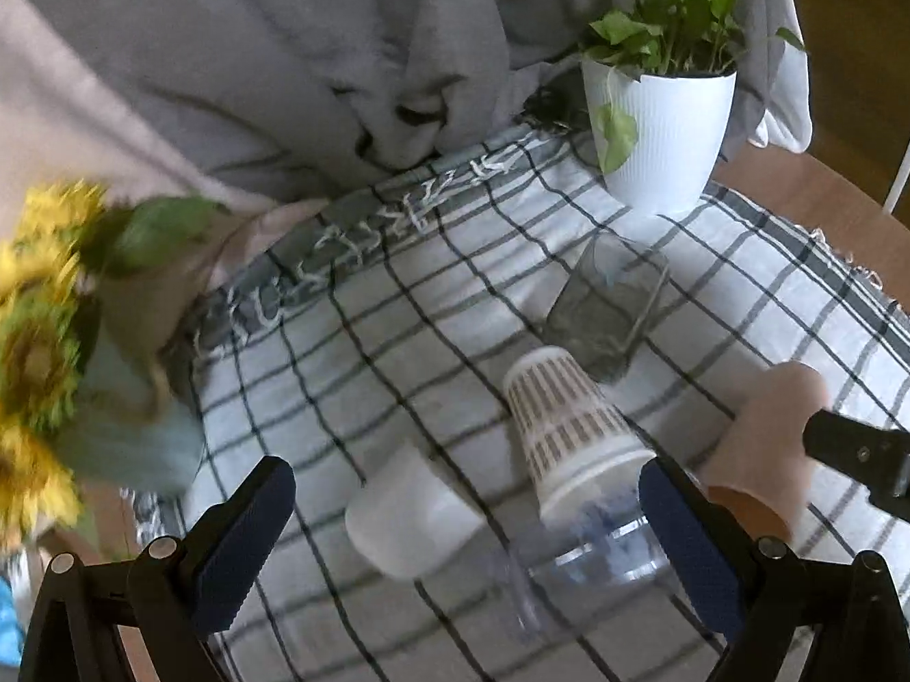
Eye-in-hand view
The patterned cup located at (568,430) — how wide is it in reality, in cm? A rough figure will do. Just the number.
6
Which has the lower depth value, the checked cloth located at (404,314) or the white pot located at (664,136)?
white pot
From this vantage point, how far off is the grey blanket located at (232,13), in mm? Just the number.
192
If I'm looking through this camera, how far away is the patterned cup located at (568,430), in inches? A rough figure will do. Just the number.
8
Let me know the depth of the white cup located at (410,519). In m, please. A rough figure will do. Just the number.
0.21
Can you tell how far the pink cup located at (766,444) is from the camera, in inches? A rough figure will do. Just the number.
7
